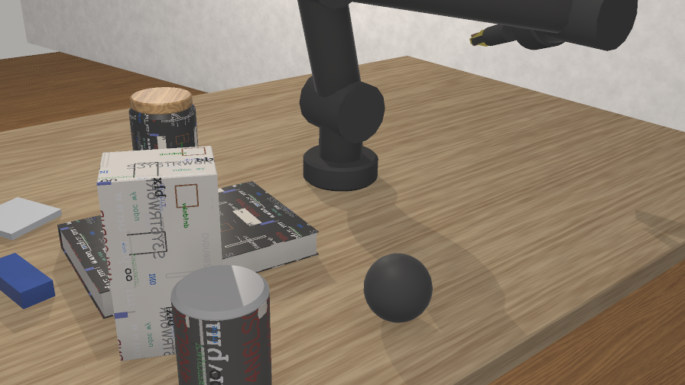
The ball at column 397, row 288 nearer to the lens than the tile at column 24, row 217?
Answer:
yes
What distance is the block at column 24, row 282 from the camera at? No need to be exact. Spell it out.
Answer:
seventy centimetres
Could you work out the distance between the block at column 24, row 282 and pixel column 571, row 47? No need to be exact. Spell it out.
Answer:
two hundred forty-six centimetres
